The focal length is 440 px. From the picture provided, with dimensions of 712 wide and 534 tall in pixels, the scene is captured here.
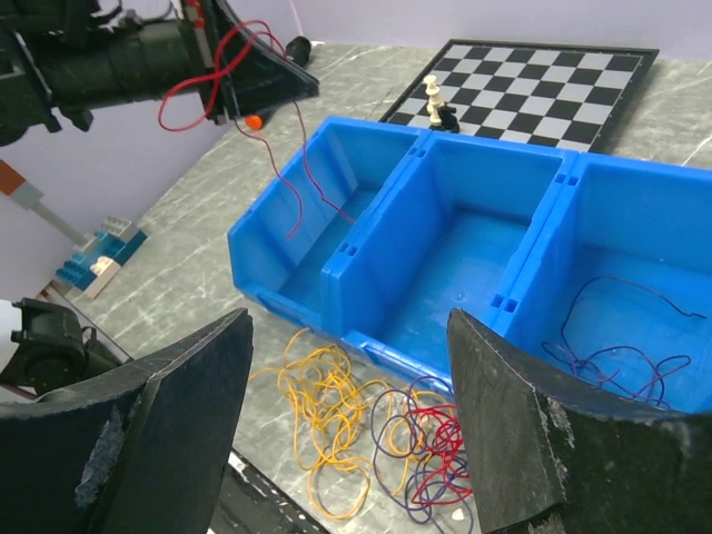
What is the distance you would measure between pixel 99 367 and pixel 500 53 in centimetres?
70.8

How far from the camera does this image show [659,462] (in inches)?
1.82

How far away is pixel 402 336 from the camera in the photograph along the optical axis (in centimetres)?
46.5

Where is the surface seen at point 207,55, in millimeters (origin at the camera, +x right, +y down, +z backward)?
(-120, -160, -330)

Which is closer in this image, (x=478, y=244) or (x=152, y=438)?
(x=152, y=438)

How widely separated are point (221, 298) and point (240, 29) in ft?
1.147

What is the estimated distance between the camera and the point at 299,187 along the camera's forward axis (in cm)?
53.7

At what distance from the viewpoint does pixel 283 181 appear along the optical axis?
20.23 inches

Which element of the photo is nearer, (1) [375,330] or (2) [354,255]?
(2) [354,255]

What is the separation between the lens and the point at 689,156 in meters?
0.486

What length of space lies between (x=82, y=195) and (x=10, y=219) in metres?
0.104

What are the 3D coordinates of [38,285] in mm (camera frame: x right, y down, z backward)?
(-536, 33, -710)

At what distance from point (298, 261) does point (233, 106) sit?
0.241 m

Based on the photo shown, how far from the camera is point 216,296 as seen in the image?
592 millimetres

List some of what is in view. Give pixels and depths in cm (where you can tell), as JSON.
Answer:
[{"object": "red cable", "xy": [304, 141]}, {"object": "blue bin", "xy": [378, 239], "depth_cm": 42.9}]

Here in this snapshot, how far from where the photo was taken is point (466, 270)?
0.487 m

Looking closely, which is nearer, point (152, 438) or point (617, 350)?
point (152, 438)

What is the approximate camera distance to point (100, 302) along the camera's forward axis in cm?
66.2
